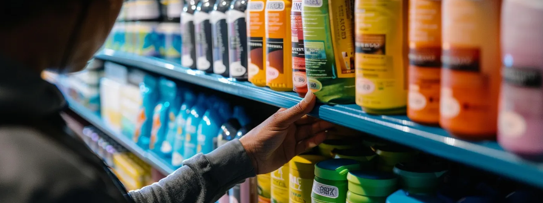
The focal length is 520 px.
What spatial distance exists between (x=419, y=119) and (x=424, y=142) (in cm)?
4

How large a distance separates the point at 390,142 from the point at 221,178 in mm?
488

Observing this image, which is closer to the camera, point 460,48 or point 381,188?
point 460,48

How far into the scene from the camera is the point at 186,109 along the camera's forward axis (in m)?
2.15

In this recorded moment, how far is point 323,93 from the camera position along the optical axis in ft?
3.61

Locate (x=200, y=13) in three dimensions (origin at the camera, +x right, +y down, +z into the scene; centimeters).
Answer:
(-24, -30, 174)

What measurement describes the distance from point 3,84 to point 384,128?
612mm

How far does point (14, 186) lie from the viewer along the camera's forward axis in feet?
2.30

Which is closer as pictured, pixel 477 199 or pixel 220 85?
pixel 477 199

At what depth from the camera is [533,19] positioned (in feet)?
2.05

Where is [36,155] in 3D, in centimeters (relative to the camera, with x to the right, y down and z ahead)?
(-32, 8, 72)

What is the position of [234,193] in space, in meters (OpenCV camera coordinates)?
(-0.12, 0.31, 1.72)

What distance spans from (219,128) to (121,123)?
1074mm

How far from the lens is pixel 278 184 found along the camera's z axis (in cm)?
150

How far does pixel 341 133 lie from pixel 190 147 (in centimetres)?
74

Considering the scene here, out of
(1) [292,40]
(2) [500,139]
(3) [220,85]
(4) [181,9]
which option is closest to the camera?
(2) [500,139]

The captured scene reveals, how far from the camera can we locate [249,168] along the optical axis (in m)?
1.48

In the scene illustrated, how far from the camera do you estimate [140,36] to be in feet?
7.93

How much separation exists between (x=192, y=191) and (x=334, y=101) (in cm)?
57

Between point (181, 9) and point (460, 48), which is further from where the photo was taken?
point (181, 9)

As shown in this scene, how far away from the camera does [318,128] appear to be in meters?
1.47

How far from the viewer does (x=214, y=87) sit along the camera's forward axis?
1.67m

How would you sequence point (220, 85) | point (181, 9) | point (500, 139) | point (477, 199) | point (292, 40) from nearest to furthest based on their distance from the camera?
point (500, 139) < point (477, 199) < point (292, 40) < point (220, 85) < point (181, 9)
